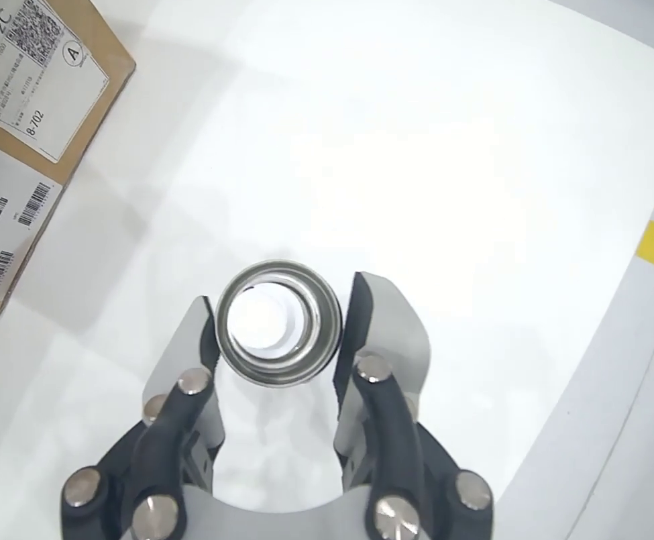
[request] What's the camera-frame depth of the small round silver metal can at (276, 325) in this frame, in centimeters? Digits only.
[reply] 8.5
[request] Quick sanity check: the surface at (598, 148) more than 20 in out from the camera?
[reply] No.
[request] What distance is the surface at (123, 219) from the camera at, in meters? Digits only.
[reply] 0.218
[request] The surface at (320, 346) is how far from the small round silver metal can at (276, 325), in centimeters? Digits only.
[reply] 1.7
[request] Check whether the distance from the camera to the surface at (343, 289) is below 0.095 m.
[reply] No.
